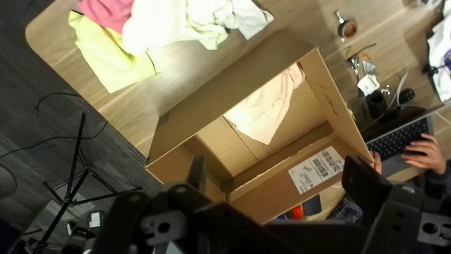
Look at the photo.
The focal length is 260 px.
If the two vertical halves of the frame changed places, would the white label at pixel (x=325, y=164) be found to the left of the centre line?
yes

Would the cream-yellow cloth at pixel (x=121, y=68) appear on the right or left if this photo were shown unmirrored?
left

